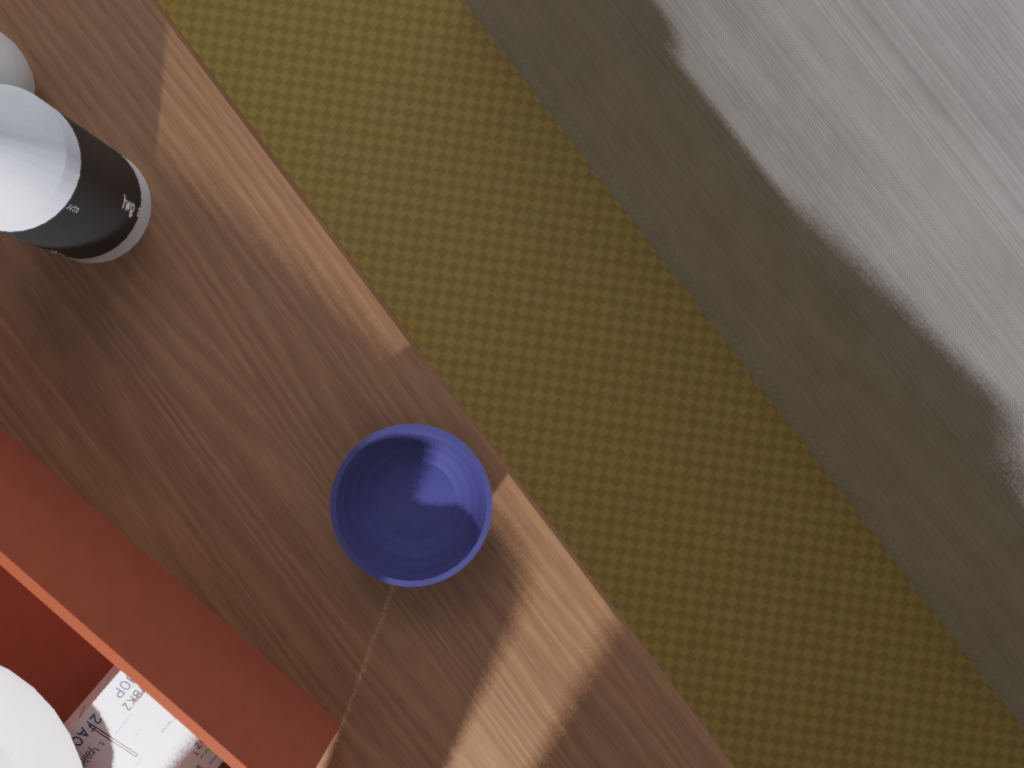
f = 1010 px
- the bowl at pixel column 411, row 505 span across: 8.3 cm
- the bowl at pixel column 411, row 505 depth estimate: 54.4 cm
